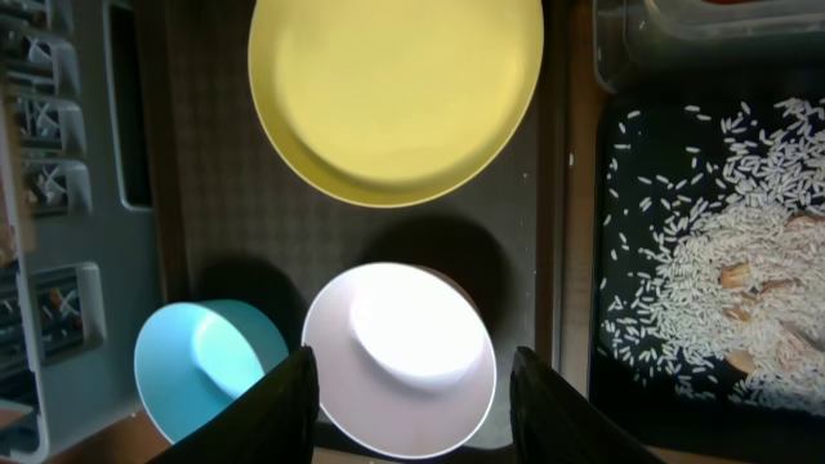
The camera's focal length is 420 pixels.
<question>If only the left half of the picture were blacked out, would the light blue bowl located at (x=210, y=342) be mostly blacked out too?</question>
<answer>Yes.</answer>
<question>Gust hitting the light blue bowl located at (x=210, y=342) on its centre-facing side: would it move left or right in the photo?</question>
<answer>Left.</answer>
